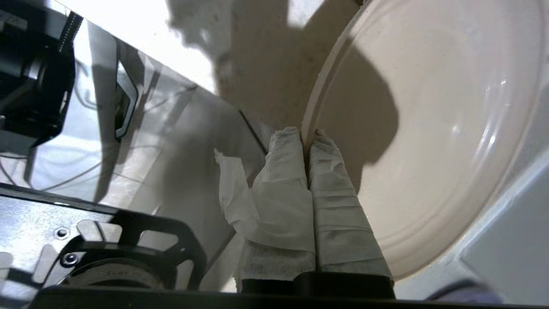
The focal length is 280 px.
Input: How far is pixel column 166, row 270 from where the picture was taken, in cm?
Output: ~27.1 cm.
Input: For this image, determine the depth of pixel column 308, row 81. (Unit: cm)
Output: ~19.5 cm.
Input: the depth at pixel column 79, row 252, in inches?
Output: ~9.1 in.
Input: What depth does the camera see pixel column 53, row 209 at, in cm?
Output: ~22.7 cm.
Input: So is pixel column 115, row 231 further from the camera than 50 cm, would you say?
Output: No.
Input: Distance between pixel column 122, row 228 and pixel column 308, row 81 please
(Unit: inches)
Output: ~8.0 in.
